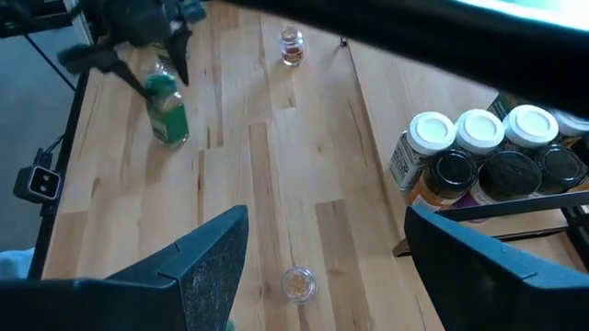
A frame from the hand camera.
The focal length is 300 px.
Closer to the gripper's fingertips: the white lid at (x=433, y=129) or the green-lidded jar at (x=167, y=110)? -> The white lid.
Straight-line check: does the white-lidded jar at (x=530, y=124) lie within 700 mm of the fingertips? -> Yes.
